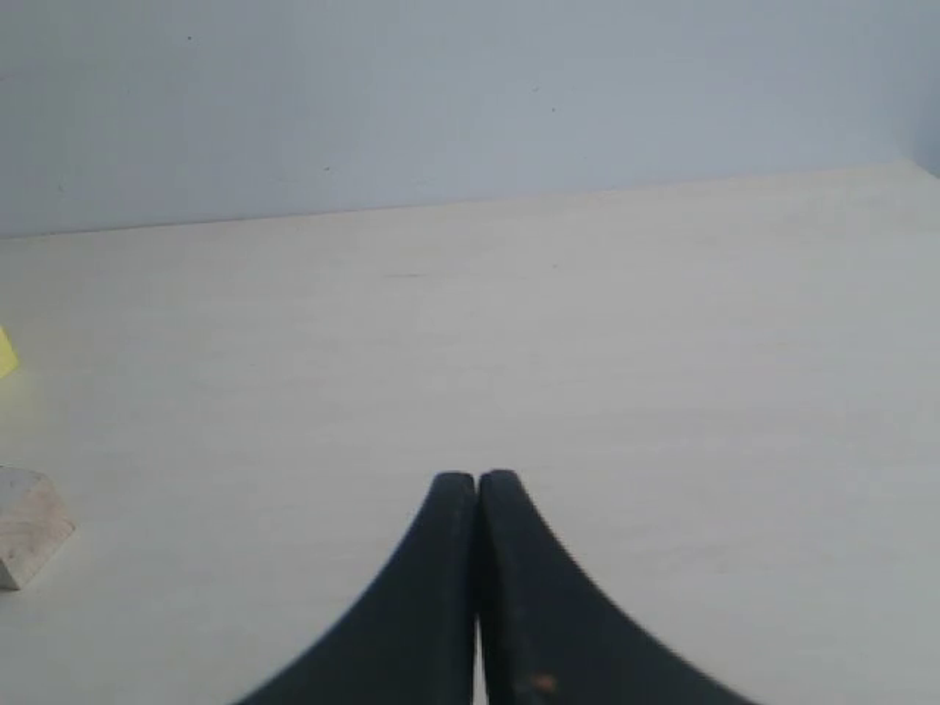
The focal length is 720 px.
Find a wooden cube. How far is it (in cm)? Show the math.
Location: (30, 525)
Edges: (36, 472), (36, 575)
Apparent span = 575 - 472 = 103 px
Real span ≈ 4.9 cm
Depth = focal length * real span / apparent span = 720 * 4.9 / 103 = 34.3 cm
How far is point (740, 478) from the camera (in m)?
0.366
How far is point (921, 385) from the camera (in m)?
0.415
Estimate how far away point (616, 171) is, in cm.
67.9
